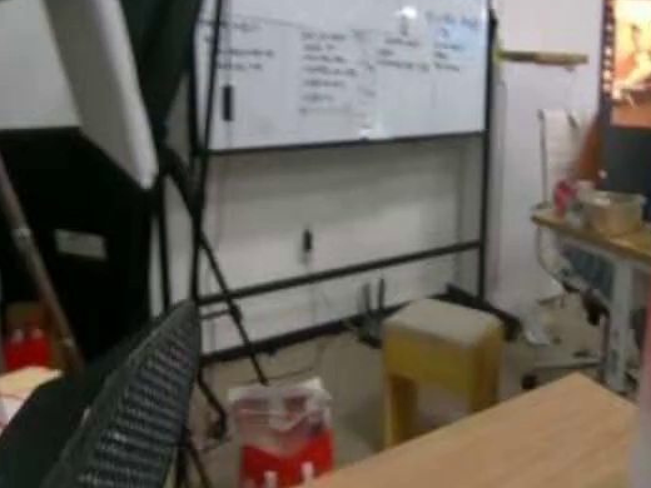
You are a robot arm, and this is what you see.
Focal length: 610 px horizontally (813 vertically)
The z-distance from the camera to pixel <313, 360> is 2.8 m.
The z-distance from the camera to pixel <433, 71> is 2.8 m.
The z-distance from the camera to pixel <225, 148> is 2.4 m.
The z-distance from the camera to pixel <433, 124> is 2.8 m.
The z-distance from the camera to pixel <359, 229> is 3.0 m.
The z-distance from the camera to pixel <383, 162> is 3.0 m.
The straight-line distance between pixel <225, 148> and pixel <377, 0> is 0.8 m.
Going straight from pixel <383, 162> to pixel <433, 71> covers 0.4 m.
